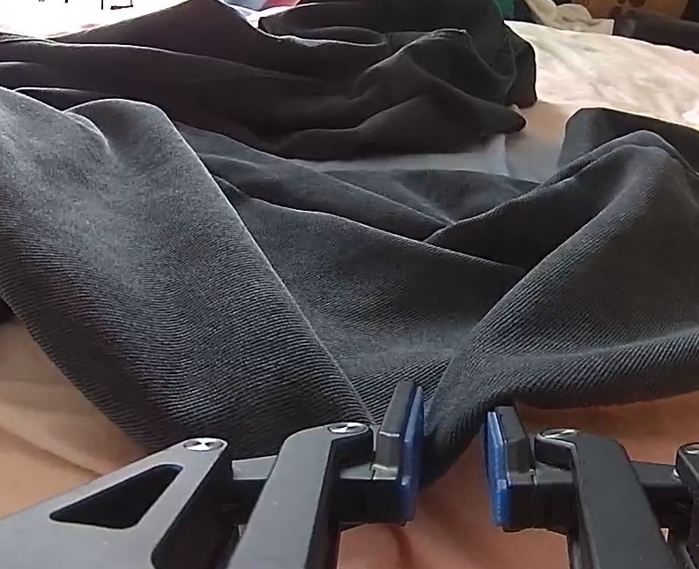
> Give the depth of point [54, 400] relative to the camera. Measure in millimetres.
Maybe 200 millimeters.
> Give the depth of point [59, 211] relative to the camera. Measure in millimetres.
Maybe 195 millimeters.
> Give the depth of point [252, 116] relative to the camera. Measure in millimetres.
Maybe 385 millimeters.
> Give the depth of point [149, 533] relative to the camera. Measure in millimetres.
Maybe 75 millimeters.
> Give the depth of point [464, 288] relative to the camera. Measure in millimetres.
Maybe 231 millimeters.
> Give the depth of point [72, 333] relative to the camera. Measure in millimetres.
Maybe 176 millimeters.
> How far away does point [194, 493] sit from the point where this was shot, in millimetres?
85 millimeters from the camera.
